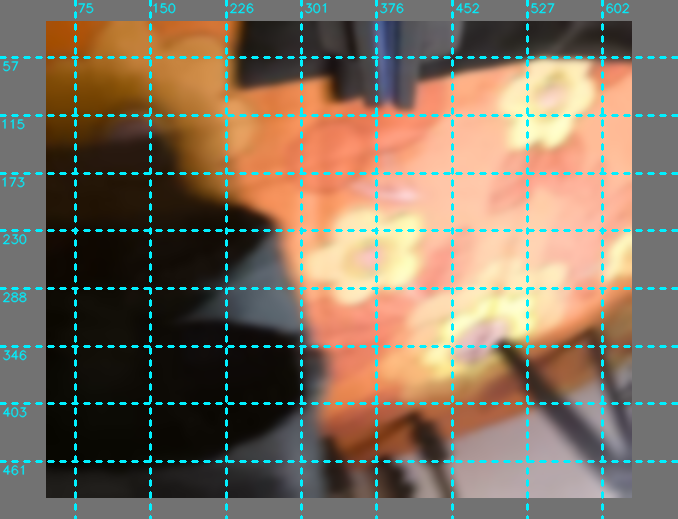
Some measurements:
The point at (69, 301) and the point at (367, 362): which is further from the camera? the point at (367, 362)
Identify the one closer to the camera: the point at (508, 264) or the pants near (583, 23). the pants near (583, 23)
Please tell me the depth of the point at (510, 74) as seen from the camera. about 0.207 meters
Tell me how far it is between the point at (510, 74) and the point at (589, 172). about 0.106 meters
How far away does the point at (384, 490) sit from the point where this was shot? about 0.440 meters
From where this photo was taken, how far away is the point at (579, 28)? about 0.173 meters
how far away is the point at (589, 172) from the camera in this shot about 0.269 meters
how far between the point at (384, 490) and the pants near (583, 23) about 0.441 meters
